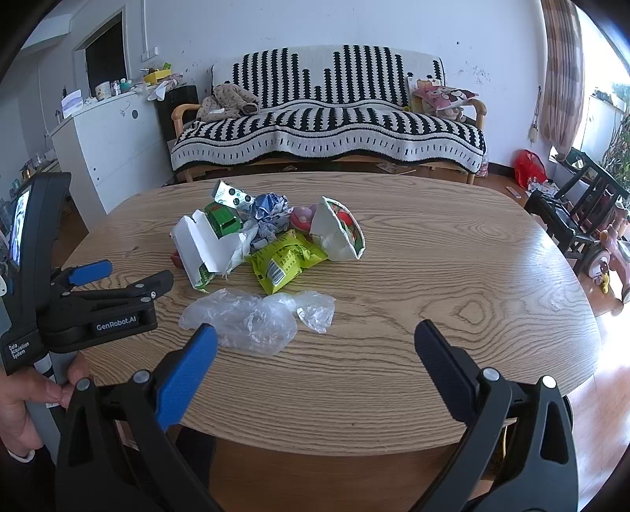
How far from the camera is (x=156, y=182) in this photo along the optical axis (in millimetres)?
1504

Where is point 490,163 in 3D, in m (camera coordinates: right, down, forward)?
(1.590, -0.868, 1.663)

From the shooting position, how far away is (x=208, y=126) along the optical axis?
1.075 metres

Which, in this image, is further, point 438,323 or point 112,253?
point 112,253

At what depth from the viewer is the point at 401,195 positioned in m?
0.471

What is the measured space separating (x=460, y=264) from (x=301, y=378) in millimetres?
277

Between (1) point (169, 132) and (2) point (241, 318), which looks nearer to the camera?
(2) point (241, 318)

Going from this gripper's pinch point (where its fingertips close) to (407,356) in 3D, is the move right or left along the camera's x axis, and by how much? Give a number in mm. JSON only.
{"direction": "right", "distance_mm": 95}

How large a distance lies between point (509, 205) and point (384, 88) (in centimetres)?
125.5

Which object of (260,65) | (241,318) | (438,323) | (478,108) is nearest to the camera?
(241,318)

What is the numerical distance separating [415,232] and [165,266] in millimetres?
425

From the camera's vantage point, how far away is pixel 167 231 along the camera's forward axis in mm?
428

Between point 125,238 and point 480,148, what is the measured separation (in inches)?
58.01

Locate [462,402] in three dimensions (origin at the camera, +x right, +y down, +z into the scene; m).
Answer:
(0.051, 0.050, 0.061)

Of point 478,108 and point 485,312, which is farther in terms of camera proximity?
point 478,108

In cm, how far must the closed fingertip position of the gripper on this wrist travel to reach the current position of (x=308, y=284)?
18.2

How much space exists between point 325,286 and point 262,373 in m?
0.135

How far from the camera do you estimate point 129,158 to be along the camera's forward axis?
1169 mm

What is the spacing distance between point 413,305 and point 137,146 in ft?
6.086

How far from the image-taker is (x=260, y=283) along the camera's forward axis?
31.5cm

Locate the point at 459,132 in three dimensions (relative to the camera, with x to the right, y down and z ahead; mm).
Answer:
(709, -622, 925)

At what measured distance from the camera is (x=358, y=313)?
10.79 inches

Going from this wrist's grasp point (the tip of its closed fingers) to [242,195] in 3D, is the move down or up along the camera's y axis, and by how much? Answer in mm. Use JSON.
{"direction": "up", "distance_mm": 135}

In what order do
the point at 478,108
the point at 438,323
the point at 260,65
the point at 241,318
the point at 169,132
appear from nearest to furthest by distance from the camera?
the point at 241,318 → the point at 438,323 → the point at 478,108 → the point at 260,65 → the point at 169,132

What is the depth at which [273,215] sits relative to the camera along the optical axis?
36.1 centimetres

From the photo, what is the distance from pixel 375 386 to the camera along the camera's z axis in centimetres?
20.8

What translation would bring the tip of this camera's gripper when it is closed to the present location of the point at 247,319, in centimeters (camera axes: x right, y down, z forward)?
(-6.9, 2.4, 10.0)
